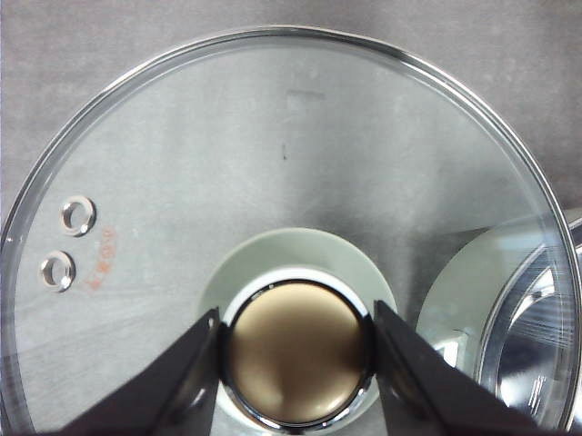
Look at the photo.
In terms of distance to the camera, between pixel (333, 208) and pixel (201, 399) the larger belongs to pixel (333, 208).
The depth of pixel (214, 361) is 10.8 centimetres.
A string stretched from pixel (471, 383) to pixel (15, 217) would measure 17.0 centimetres.
